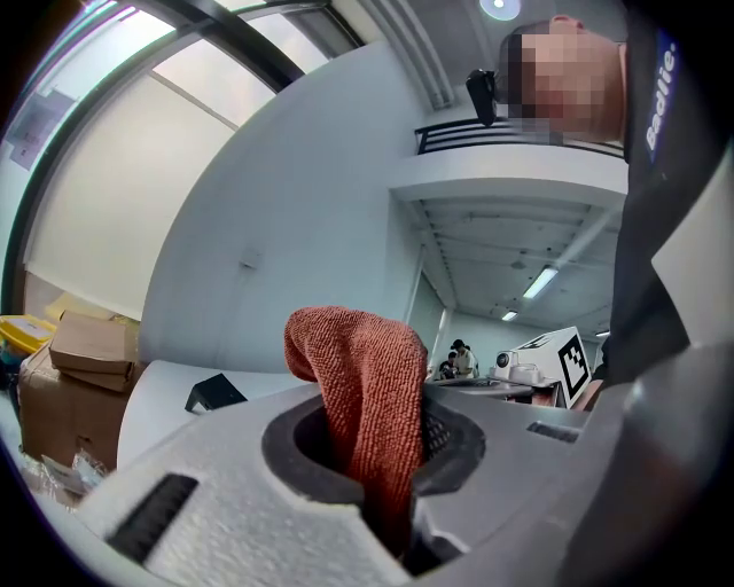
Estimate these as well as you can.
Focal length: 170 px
Input: Give the depth of the cloth relative to the camera. Don't guess: give "None" if it isn't shown.
Output: around 71mm
